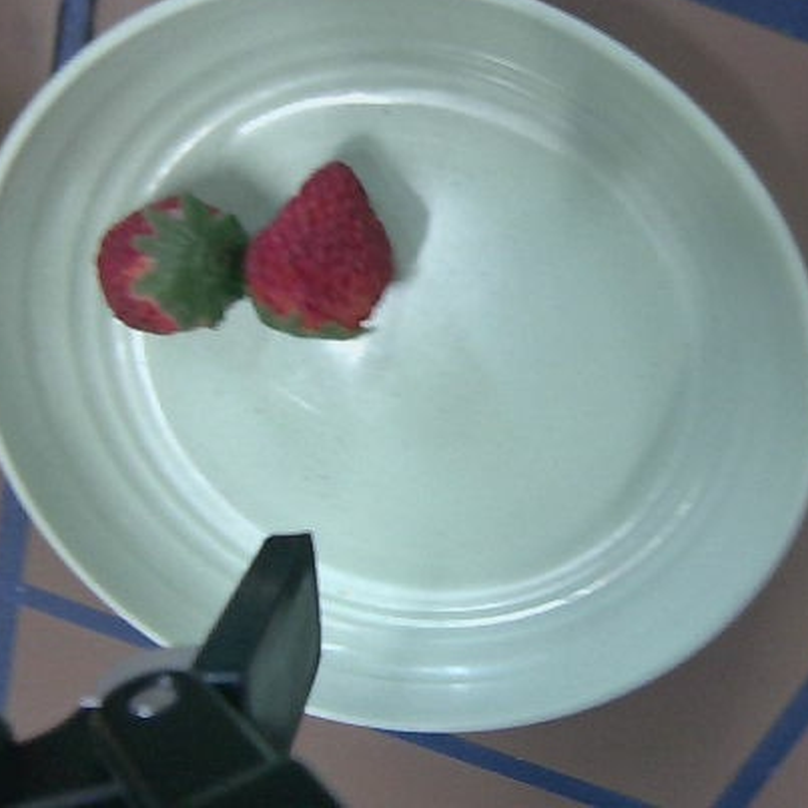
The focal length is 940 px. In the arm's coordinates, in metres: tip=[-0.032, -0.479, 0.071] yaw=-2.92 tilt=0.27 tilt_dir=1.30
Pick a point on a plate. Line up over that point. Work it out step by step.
Plate: at (546, 476)
Where the gripper would land: (620, 363)
Error right in the picture ≈ -0.018 m
Error up in the picture ≈ -0.034 m
Picture right, in the arm's axes = (cos(yaw), sin(yaw)) = (cos(-2.92), sin(-2.92)) = (-0.976, -0.220)
Picture up, in the arm's axes = (-sin(yaw), cos(yaw)) = (0.220, -0.976)
Move = error right · picture right + error up · picture up = -0.018 · (-0.976, -0.220) + (-0.034) · (0.220, -0.976) = (0.010, 0.037) m
Goal = tip + move = (-0.032, -0.479) + (0.010, 0.037) = (-0.022, -0.442) m
Distance to move = √(0.010² + 0.037²) = 0.038 m
Already lined up (within 0.02 m)? 0.038 ≥ 0.02, so no
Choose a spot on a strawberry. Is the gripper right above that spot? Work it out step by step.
Strawberry: at (319, 265)
Where the gripper would land: (620, 363)
Error right in the picture ≈ -0.060 m
Error up in the picture ≈ 0.032 m
Picture right, in the arm's axes = (cos(yaw), sin(yaw)) = (cos(-2.92), sin(-2.92)) = (-0.976, -0.220)
Picture up, in the arm's axes = (-sin(yaw), cos(yaw)) = (0.220, -0.976)
Move = error right · picture right + error up · picture up = -0.060 · (-0.976, -0.220) + 0.032 · (0.220, -0.976) = (0.066, -0.018) m
Goal = tip + move = (-0.032, -0.479) + (0.066, -0.018) = (0.034, -0.497) m
Distance to move = √(0.066² + (-0.018)²) = 0.068 m
Lined up (within 0.02 m)? 0.068 ≥ 0.02, so no
